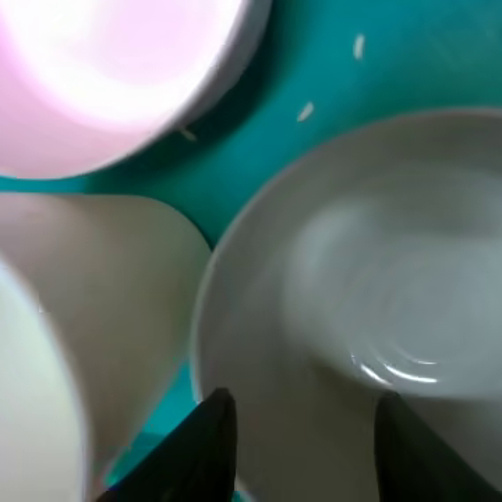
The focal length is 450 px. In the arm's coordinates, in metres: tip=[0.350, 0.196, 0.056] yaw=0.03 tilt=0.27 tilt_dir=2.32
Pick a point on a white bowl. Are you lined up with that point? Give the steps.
White bowl: pixel (35, 84)
Spot straight below the gripper: (334, 318)
Offset right in the image ≈ -0.100 m
Offset up in the image ≈ 0.075 m
Image right, in the arm's axes = (cos(yaw), sin(yaw)) = (cos(0.03), sin(0.03)) = (1.000, 0.030)
Image up, in the arm's axes = (-sin(yaw), cos(yaw)) = (-0.030, 1.000)
Move = offset right * image right + offset up * image up = -0.100 * (1.000, 0.030) + 0.075 * (-0.030, 1.000) = (-0.102, 0.072) m
Target = tip + move = (0.350, 0.196) + (-0.102, 0.072) = (0.248, 0.268) m
Distance to move = sqrt((-0.102)^2 + 0.072^2) = 0.125 m
Lined up (within 0.02 m)? 0.125 >= 0.02, so no
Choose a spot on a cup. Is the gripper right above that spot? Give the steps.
Cup: pixel (29, 290)
Spot straight below the gripper: (334, 318)
Offset right in the image ≈ -0.042 m
Offset up in the image ≈ 0.032 m
Image right, in the arm's axes = (cos(yaw), sin(yaw)) = (cos(0.03), sin(0.03)) = (1.000, 0.030)
Image up, in the arm's axes = (-sin(yaw), cos(yaw)) = (-0.030, 1.000)
Move = offset right * image right + offset up * image up = -0.042 * (1.000, 0.030) + 0.032 * (-0.030, 1.000) = (-0.043, 0.031) m
Target = tip + move = (0.350, 0.196) + (-0.043, 0.031) = (0.307, 0.227) m
Distance to move = sqrt((-0.043)^2 + 0.031^2) = 0.053 m
Lined up (within 0.02 m)? 0.053 >= 0.02, so no
